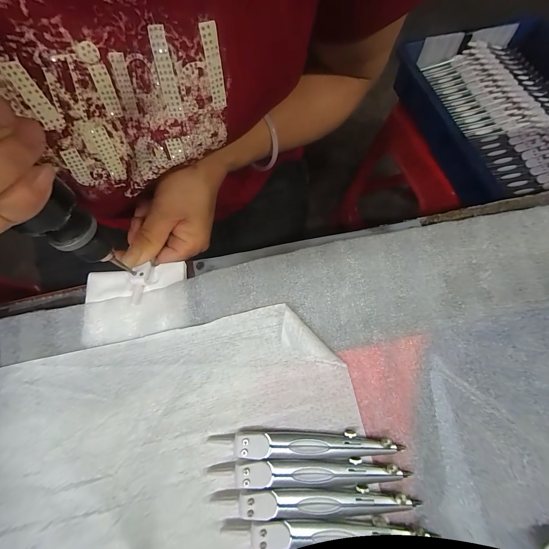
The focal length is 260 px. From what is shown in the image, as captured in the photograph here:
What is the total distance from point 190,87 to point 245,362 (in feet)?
0.602

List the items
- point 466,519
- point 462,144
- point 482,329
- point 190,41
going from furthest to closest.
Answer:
point 462,144 → point 482,329 → point 466,519 → point 190,41

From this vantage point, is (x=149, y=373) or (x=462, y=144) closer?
(x=149, y=373)

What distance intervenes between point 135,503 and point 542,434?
10.77 inches

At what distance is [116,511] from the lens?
0.568 ft

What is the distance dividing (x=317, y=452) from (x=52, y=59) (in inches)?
11.26

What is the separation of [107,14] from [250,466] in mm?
276

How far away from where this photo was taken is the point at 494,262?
8.59 inches

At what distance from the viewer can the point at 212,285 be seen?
0.660 ft

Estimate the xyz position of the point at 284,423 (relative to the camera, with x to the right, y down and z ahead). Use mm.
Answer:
(7, 106, 188)

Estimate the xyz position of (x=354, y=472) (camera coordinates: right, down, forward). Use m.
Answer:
(0.052, 0.129, 0.172)

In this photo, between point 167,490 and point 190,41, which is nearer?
point 190,41

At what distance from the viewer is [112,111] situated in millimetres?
177

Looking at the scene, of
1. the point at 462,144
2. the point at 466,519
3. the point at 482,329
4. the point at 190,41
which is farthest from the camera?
the point at 462,144

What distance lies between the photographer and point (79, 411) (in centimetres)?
19.4

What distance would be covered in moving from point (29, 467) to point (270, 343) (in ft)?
0.603

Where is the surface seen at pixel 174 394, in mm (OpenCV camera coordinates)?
(-74, 89, 195)

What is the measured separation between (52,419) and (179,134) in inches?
8.73

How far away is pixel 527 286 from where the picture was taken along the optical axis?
8.45 inches

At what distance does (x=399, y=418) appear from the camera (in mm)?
186

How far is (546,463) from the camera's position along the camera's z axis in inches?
6.67

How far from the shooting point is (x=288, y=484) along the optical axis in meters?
0.171

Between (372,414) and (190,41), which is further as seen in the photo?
(372,414)
